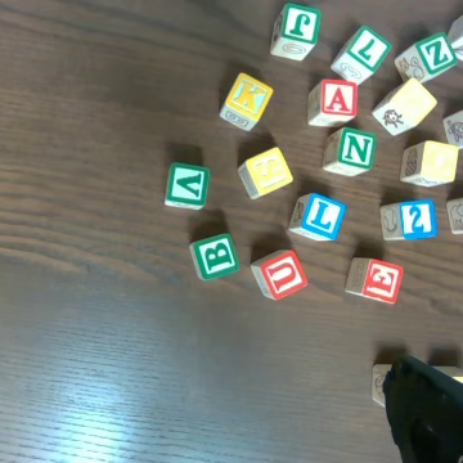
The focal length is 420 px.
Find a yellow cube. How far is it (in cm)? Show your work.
Pixel: (264, 172)
Edge pixels: (243, 183), (286, 163)
Apparent size = sqrt((286 - 243)**2 + (183 - 163)**2) = 47 px
Real size ~ 3.7 cm
Depth = focal length * real size / apparent size = 420 * 3.7 / 47 = 33.1 cm
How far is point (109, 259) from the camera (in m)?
0.344
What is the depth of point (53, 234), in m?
0.341
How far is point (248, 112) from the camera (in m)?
0.328
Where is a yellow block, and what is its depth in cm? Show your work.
Pixel: (247, 100)
Edge pixels: (231, 88), (267, 106)
Apparent size = sqrt((267 - 231)**2 + (106 - 88)**2) = 40 px
Real size ~ 3.1 cm
Depth = focal length * real size / apparent size = 420 * 3.1 / 40 = 32.5 cm
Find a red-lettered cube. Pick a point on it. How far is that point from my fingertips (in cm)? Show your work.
Where the fingertips would meet: at (176, 380), depth ~ 9.5 cm
Red-lettered cube: at (278, 269), depth ~ 32.4 cm
Forward = object depth - fingertip depth = 32.4 - 9.5 = 22.9 cm
Right of the fingertips ~ 7.7 cm
Down from the fingertips ~ -0.5 cm
Distance = sqrt(forward**2 + right**2 + down**2) = sqrt(22.9**2 + 7.7**2 + (-0.5)**2) = 24.2 cm
